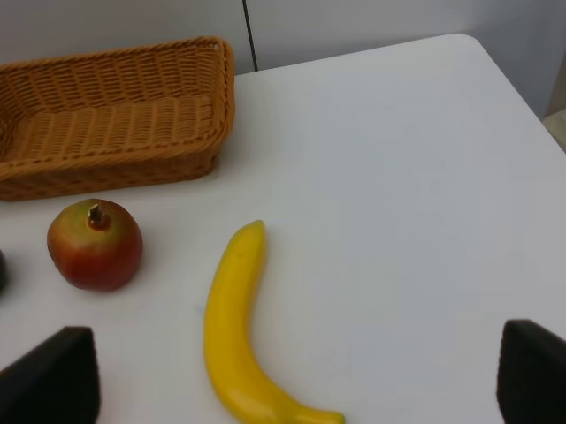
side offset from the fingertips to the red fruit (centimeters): left: 14.6
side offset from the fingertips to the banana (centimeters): left: 2.2
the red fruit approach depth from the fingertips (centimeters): 27.3
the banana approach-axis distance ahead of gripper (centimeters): 18.1
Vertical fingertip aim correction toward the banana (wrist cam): down
